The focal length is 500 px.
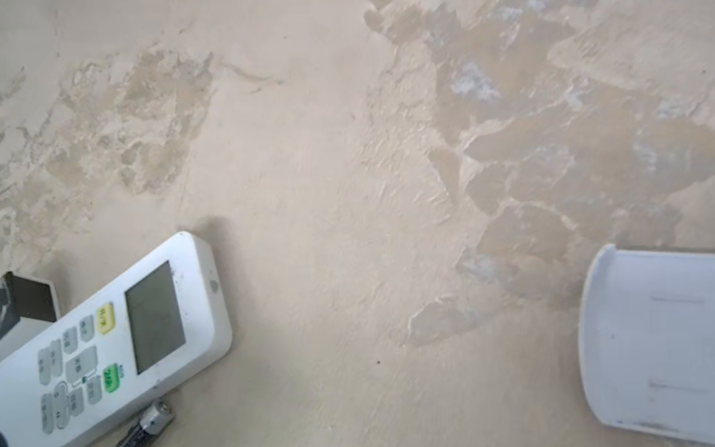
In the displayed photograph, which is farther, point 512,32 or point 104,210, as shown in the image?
point 104,210

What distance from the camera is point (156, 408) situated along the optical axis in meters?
0.21

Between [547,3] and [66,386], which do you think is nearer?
[547,3]

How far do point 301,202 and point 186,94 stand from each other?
0.351ft

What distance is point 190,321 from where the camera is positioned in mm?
202

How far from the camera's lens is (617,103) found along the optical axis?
0.17m

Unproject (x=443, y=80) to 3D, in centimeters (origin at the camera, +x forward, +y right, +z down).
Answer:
(20.4, 3.5, -5.5)

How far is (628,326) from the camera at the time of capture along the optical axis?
14.4cm

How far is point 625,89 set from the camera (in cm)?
17.0

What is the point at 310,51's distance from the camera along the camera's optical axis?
0.801 feet

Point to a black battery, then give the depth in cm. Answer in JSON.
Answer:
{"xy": [134, 444], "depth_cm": 20.5}

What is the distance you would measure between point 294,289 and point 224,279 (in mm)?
38

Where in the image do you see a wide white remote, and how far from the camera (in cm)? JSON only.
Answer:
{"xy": [111, 352], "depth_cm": 21.6}

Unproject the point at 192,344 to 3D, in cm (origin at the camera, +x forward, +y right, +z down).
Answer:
(19.7, -6.4, 4.4)

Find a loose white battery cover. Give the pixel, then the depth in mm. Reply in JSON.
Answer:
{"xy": [671, 348], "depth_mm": 138}

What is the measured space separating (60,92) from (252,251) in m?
0.21

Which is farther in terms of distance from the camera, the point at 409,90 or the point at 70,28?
the point at 70,28

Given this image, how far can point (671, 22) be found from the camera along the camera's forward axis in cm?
17.1

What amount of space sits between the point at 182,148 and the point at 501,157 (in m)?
0.17

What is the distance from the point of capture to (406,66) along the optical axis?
0.21 meters
